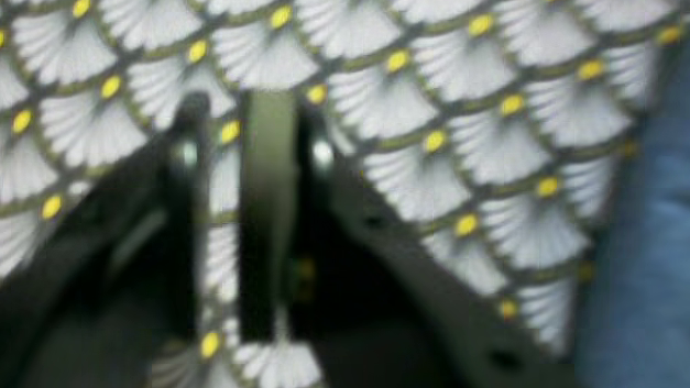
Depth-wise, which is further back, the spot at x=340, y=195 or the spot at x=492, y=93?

spot at x=492, y=93

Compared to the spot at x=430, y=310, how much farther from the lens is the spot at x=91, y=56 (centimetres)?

9.9

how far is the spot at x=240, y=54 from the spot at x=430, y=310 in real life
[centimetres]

12.9

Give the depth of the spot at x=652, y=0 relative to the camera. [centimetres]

20.6

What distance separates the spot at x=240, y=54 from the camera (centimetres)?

17.9

